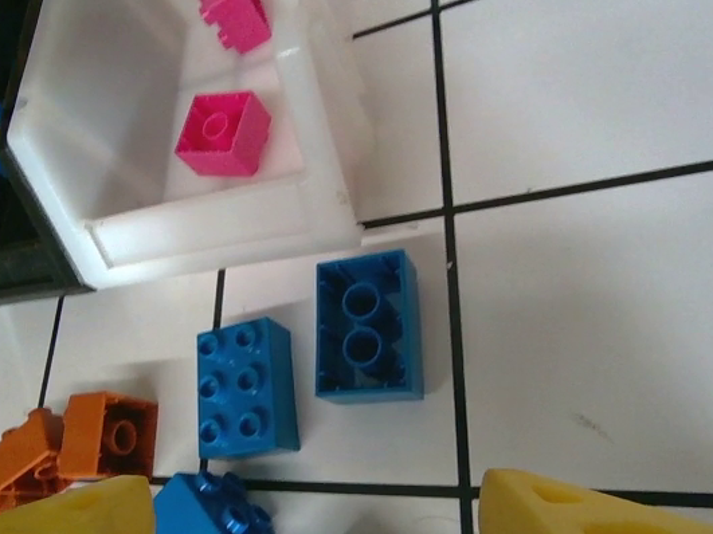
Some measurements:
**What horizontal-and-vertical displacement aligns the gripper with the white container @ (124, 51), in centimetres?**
Left 8.6 cm, then up 6.9 cm.

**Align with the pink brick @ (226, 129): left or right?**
Left.

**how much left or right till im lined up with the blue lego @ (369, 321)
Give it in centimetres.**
Right 2.0 cm.

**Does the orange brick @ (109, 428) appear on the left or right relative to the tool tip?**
Left.

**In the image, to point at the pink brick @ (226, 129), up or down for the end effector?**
Up.

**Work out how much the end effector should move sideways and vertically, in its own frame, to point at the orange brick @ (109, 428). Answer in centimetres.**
Left 7.7 cm, then down 6.2 cm.

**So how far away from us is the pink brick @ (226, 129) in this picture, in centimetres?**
22.7 cm.

